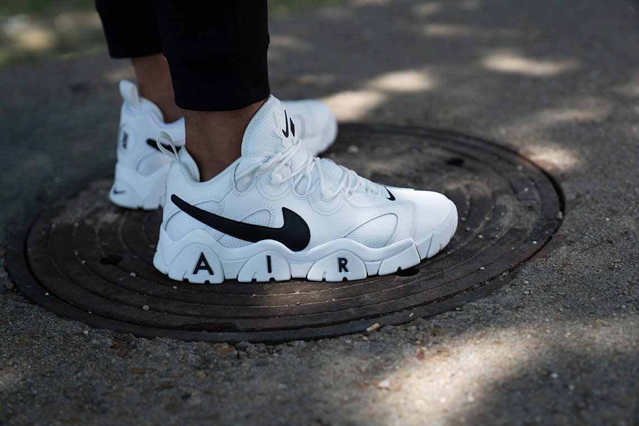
Q1. What is the longest measurement of the black nike swoosh at pixel (252, 232)?
a) 62.8 centimetres
b) 30.2 centimetres
c) 14.5 centimetres
A1. c

Q2. Roughly how long would you say the white midsole at pixel (288, 260) is?
a) 30.0 centimetres
b) 17.8 centimetres
A2. a

